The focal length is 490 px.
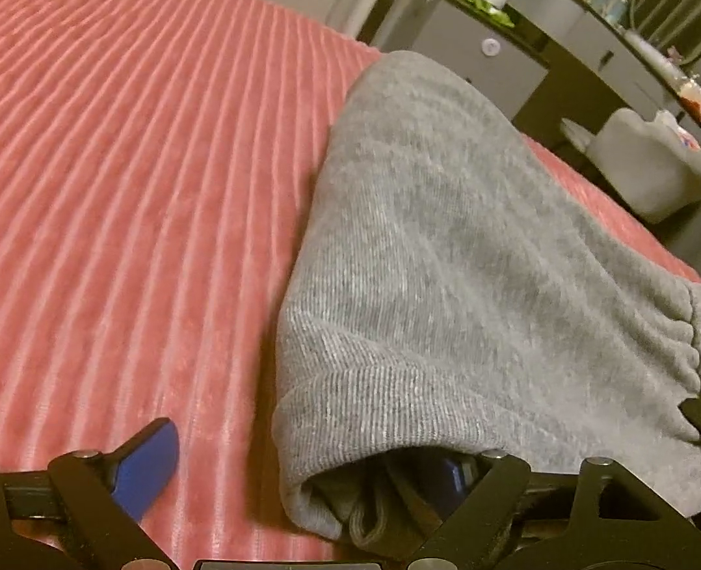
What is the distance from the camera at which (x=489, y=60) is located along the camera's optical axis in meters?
1.263

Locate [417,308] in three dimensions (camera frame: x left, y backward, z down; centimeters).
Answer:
(-2.4, -17.3, 0.8)

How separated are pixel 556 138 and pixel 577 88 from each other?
0.188m

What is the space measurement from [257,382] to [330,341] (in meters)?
0.048

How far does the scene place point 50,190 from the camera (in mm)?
170

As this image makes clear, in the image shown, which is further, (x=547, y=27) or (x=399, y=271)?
(x=547, y=27)

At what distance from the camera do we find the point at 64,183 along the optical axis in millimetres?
178

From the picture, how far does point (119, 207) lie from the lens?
0.602 ft

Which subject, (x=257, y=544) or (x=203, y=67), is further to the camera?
(x=203, y=67)

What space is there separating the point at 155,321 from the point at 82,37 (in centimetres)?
22.6

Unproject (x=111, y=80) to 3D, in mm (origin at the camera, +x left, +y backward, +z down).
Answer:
(133, -236, -121)

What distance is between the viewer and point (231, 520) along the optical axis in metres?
0.132

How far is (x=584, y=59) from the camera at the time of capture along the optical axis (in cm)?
123.2

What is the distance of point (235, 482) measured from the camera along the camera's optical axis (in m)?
0.140

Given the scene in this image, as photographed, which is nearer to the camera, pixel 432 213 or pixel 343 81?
pixel 432 213

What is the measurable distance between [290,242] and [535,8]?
57.21 inches

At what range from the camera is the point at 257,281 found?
7.71 inches

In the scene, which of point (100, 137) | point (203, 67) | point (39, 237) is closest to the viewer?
point (39, 237)

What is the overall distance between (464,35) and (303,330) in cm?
134.4

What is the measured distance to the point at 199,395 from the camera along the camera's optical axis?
15.2 cm

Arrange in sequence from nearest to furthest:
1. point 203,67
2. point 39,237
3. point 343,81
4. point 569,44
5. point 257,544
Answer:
point 257,544 < point 39,237 < point 203,67 < point 343,81 < point 569,44

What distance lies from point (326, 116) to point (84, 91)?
16.0 cm

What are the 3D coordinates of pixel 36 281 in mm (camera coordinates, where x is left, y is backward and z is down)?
(110, -144, -3)
